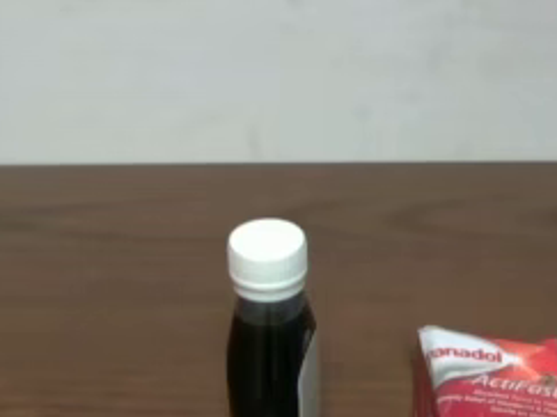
> Tell me the distance from the viewpoint to pixel (147, 21). I need it in centimeters.
57.9 centimeters.
> What's the depth of pixel (257, 88) in this frame? I need it in centimeters.
59.8 centimeters.
> Say the depth of pixel (1, 289). I need it in centimeters.
47.6 centimeters.
